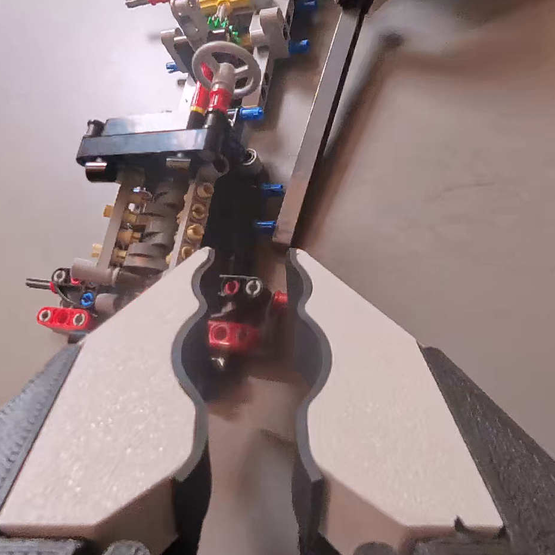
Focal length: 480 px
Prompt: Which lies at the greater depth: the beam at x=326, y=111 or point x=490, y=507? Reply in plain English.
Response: That would be the beam at x=326, y=111.

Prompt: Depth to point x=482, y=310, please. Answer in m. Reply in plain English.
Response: Somewhere near 0.159 m.

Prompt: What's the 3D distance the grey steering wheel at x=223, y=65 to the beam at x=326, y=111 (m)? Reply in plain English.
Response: Approximately 0.047 m.

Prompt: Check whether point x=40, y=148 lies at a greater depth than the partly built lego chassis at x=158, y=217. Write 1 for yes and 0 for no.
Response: 1

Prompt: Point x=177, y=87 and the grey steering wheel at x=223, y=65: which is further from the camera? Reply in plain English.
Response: Point x=177, y=87 is further away.

